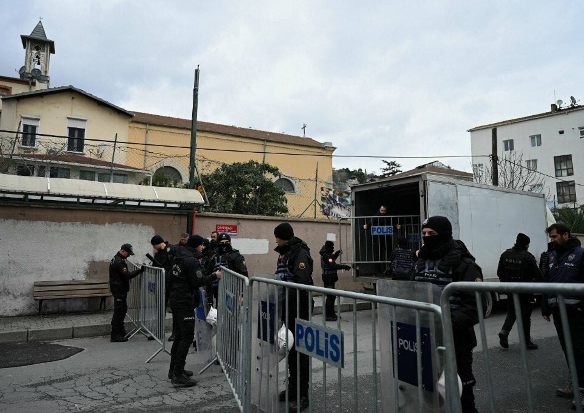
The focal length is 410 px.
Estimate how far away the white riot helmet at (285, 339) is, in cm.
323.4
